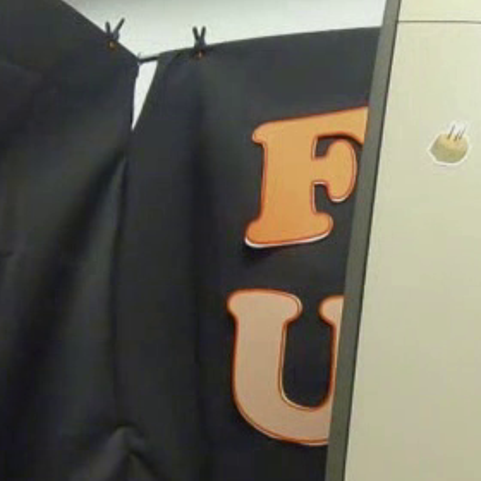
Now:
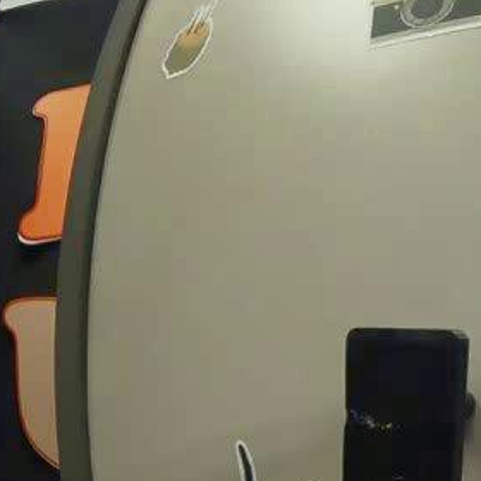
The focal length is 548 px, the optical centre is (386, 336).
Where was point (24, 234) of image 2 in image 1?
[251, 238]
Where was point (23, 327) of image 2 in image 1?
[245, 314]
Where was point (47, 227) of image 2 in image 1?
[272, 235]
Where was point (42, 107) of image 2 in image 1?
[260, 135]
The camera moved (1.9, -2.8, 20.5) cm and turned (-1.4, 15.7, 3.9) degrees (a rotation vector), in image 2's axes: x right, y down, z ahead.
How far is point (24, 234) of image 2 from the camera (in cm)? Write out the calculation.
Same point in image 1: (251, 238)
Lens distortion: too large to triangulate
Depth ≈ 69.2 cm
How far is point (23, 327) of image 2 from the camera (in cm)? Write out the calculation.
Same point in image 1: (245, 314)
Lens distortion: too large to triangulate
Depth ≈ 68.6 cm
